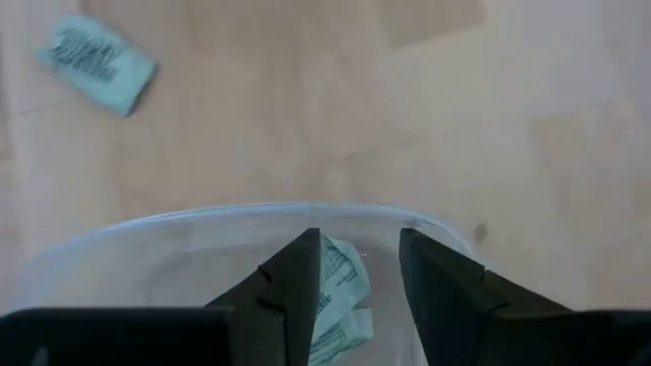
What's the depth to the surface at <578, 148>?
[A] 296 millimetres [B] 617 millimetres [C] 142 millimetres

[C]

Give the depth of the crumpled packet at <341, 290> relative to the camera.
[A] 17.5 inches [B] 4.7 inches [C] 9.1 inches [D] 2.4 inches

[B]

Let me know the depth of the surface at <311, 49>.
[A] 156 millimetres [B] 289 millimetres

[A]

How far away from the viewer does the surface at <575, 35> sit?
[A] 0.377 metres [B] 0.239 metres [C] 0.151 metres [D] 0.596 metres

[C]

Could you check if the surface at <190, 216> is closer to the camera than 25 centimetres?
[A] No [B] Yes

[B]

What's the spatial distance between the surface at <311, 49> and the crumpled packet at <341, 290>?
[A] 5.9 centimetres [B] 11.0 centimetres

[B]

